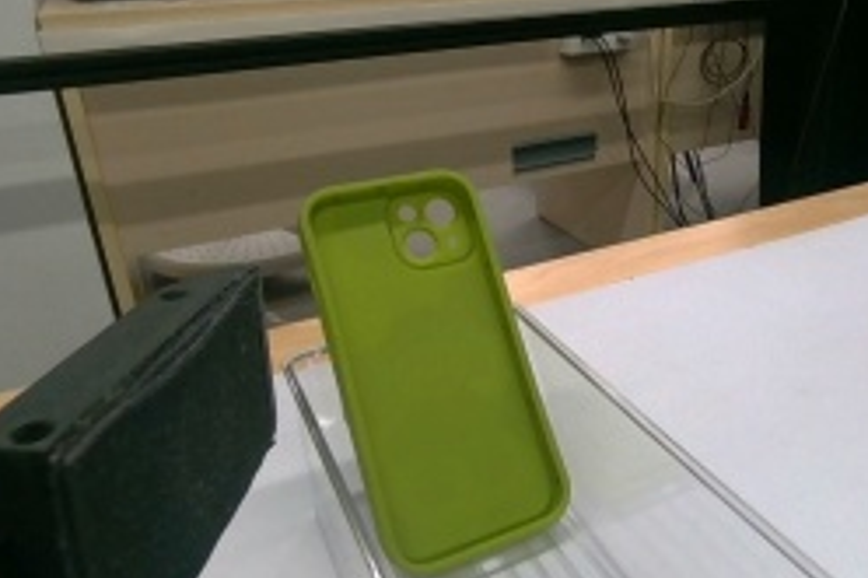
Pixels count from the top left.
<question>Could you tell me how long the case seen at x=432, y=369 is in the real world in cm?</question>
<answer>Best guess, 15.5 cm.</answer>
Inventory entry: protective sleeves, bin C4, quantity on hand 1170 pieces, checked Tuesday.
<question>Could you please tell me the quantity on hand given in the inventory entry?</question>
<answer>The quantity on hand is 1170 pieces.</answer>
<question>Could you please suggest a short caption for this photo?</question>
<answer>Green phone case on clear plastic</answer>
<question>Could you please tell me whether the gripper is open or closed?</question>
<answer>That can't be told from this photo, as at most one dark, jaw-like block is in view at the left.</answer>
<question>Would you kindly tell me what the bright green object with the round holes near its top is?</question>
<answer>It is a phone case with cutouts for the camera.</answer>
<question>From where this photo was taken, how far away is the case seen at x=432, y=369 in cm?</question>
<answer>It's about 30.7 cm away.</answer>
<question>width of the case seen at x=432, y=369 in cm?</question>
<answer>Just about 7.5 cm.</answer>
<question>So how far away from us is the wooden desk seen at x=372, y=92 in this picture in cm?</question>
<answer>145.0 cm from the camera.</answer>
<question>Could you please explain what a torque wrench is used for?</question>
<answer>A torque wrench is used to tighten a nut or bolt to a set torque.</answer>
